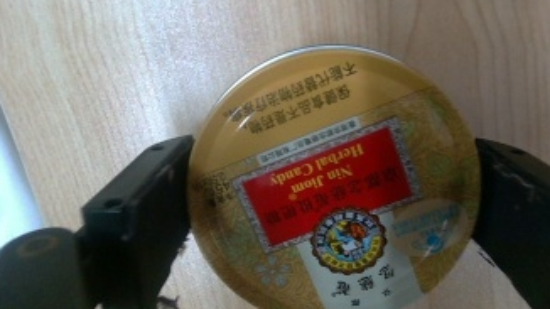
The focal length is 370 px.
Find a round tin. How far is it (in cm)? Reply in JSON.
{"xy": [334, 189], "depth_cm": 7.5}
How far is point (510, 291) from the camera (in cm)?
11.9
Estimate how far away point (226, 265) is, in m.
0.079
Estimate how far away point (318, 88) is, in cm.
7.1
